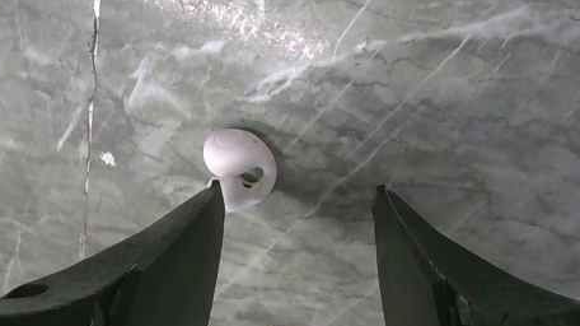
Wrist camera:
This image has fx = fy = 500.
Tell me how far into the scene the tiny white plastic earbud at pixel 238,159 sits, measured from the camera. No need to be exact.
~15 cm
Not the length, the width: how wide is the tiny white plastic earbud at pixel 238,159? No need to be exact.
~2 cm
